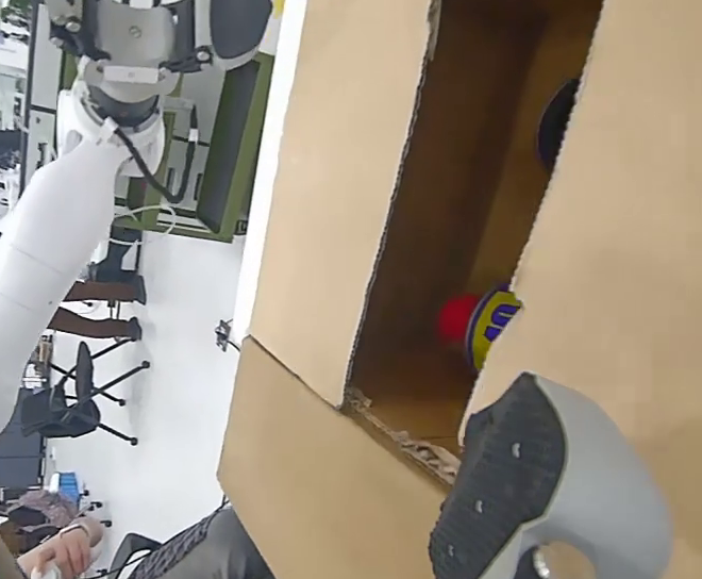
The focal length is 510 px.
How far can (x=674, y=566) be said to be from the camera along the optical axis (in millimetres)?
139

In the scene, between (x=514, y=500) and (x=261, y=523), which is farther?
(x=261, y=523)

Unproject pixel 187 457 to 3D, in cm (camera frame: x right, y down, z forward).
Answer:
(-83.1, 85.2, 242.7)

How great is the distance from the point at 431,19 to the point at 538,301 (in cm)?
12.4

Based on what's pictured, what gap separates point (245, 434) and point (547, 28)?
0.331 m

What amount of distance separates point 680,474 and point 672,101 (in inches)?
3.84

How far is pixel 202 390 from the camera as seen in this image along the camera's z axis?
2.364m

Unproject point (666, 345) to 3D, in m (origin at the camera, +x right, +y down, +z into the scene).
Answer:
(0.082, 0.015, 0.150)

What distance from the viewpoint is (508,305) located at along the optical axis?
0.297 meters

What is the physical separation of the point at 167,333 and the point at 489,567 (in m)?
2.986

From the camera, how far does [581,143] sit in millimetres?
176

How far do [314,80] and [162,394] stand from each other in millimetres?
2825

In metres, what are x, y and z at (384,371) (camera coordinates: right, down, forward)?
(0.018, 0.048, 0.305)

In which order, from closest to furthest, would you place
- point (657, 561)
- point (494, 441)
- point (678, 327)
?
point (657, 561), point (494, 441), point (678, 327)

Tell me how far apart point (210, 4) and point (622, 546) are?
0.380 metres

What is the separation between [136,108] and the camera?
0.399 m

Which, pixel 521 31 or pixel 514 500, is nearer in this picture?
pixel 514 500

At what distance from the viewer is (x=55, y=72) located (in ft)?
5.564

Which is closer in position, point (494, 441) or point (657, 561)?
point (657, 561)

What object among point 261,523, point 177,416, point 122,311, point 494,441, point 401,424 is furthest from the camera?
point 122,311

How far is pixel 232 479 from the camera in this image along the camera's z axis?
342 mm

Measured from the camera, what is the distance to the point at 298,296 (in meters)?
0.297

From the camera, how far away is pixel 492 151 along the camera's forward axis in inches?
15.83
